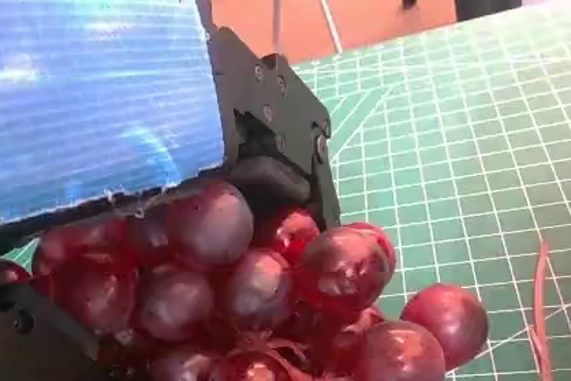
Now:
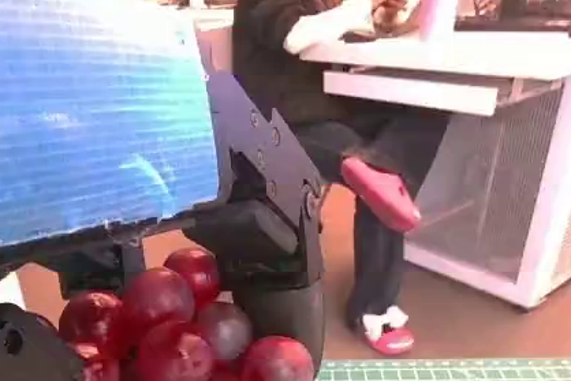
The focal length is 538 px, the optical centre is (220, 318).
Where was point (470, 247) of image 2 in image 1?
out of view
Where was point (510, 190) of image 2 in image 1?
out of view
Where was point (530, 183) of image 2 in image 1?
out of view
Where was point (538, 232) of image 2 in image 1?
out of view
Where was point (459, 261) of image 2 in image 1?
out of view
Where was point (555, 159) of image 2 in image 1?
out of view
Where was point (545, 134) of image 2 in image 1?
out of view
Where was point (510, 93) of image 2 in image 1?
out of view
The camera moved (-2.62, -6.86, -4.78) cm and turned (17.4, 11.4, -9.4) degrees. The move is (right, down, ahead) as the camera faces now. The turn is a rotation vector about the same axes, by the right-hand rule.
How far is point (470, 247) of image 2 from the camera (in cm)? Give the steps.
Same point in image 1: out of view, so can't triangulate
Estimated depth ≈ 155.1 cm
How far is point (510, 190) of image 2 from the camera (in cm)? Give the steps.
Same point in image 1: out of view, so can't triangulate
Estimated depth ≈ 140.1 cm
